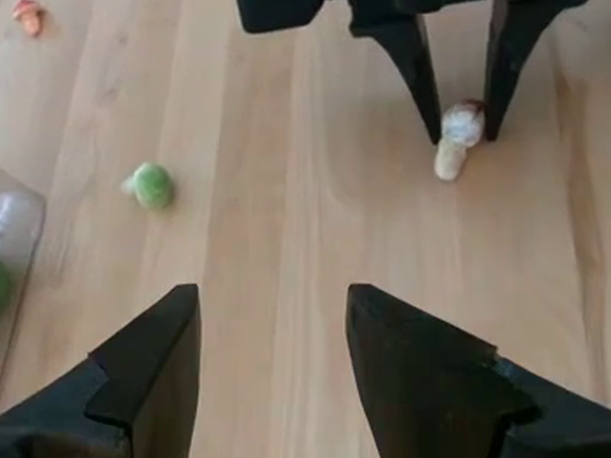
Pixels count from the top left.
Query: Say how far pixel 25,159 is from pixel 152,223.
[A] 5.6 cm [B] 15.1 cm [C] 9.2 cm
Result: B
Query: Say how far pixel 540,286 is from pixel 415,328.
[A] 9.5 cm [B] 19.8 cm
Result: B
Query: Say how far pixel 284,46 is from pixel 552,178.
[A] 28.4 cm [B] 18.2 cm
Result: B
